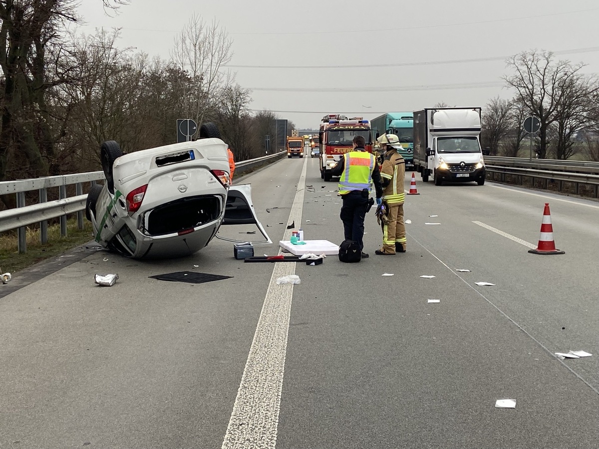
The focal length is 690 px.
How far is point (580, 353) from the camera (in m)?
5.215
